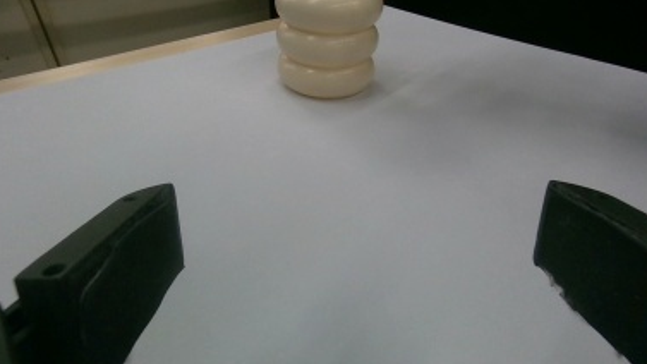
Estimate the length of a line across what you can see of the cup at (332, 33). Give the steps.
Physical size ≈ 9.6 cm
Edge pixels: (276, 36), (376, 31)
Size in pixels = sqrt((376 - 276)^2 + (36 - 31)^2) = 100 px
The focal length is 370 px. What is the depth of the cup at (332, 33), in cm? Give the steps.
Distance from the camera = focal length * physical size / size in pixels = 370 * 9.6 / 100 = 35.5 cm
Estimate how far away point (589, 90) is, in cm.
42.1
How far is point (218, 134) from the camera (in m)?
0.317
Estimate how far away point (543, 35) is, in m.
0.844
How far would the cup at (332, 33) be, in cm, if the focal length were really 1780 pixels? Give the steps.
Distance from the camera = focal length * physical size / size in pixels = 1780 * 9.6 / 100 = 170.9 cm
